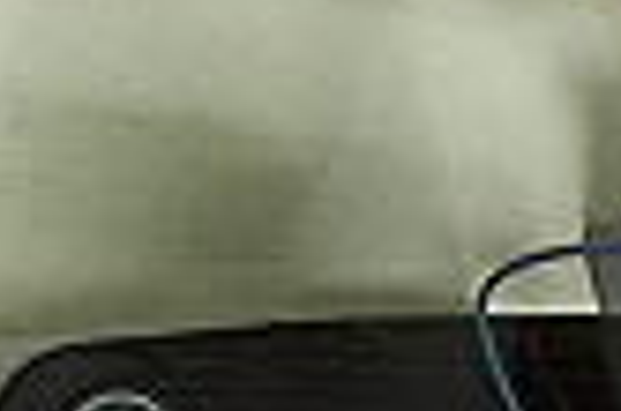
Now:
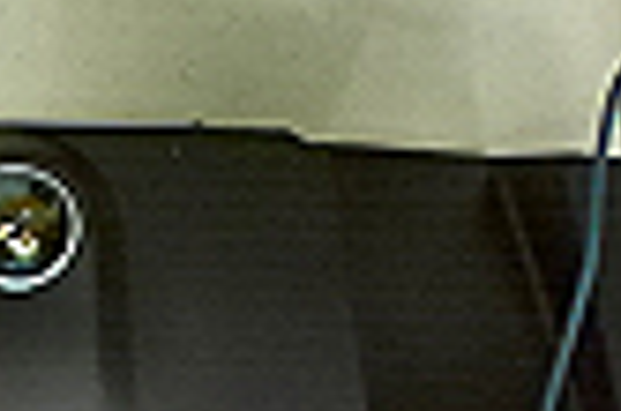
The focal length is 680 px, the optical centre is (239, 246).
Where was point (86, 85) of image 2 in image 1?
[95, 247]
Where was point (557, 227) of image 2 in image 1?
[595, 388]
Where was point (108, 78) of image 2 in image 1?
[116, 239]
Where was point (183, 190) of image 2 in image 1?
[270, 393]
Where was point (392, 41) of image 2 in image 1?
[378, 188]
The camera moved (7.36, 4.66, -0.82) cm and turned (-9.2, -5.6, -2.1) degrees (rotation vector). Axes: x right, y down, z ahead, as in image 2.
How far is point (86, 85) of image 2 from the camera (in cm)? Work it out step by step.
In image 1: (95, 247)
Lens distortion: small
Without the rotation = (95, 247) rotated by (9.2, 5.6, 2.1) degrees = (164, 134)
Shift in x = 164 - 86 = 78 px
Pixels from centre = 164 - 239 = -75 px
Depth = (focal length × move right - pixels from centre × move ahead) / shift = (680 × 7.36 - (-75) × (-0.82)) / 78 = (5004.8 - 61.5) / 78 = 4943.3 / 78 = 63.4 cm
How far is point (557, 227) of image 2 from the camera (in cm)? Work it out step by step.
In image 1: (595, 388)
Lens distortion: small
Without the rotation = (595, 388) rotated by (9.2, 5.6, 2.1) degrees = (671, 296)
Shift in x = 671 - 557 = 114 px
Pixels from centre = 671 - 239 = 432 px
Depth = (focal length × move right - pixels from centre × move ahead) / shift = (680 × 7.36 - 432 × (-0.82)) / 114 = (5004.8 - (-354.24)) / 114 = 5359.04 / 114 = 47.0 cm
